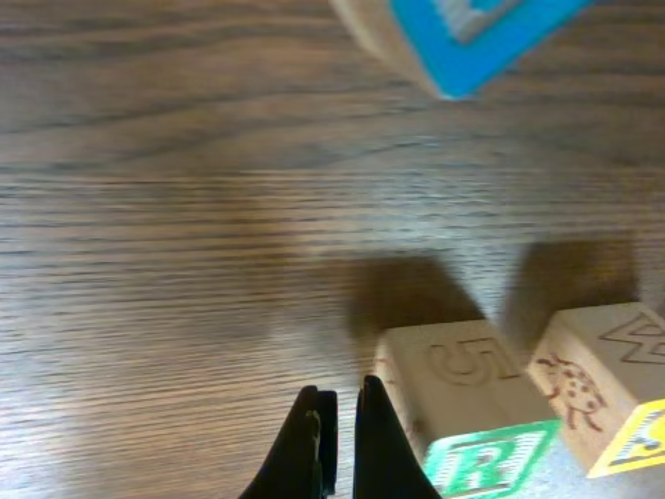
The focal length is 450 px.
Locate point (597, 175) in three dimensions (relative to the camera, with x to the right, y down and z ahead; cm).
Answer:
(5.9, -1.6, 9.9)

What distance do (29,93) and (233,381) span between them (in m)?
0.07

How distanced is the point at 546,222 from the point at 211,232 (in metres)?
0.07

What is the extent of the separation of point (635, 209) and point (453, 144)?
0.06m

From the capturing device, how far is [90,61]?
65 millimetres

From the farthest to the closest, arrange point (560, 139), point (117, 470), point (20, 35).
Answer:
point (117, 470), point (560, 139), point (20, 35)

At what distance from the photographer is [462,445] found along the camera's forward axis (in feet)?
0.29

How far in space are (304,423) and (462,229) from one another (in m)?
0.05

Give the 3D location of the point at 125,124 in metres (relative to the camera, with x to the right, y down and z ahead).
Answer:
(-0.033, -0.020, 0.071)

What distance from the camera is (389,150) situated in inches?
3.32

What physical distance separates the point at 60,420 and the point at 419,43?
0.11 m

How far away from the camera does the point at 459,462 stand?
0.305ft

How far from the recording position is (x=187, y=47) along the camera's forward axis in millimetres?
68

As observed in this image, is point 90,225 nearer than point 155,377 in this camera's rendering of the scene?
Yes

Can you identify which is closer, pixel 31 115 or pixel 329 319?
pixel 31 115

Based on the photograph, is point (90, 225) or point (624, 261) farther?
point (624, 261)

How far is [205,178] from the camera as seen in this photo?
0.08 meters

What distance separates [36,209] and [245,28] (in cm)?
4.6

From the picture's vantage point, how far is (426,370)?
10.0cm

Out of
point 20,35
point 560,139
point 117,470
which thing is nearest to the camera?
point 20,35

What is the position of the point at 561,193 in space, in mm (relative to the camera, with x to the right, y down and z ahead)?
(51, -12, 100)

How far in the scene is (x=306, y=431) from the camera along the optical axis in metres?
0.07

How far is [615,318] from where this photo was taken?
0.396 feet
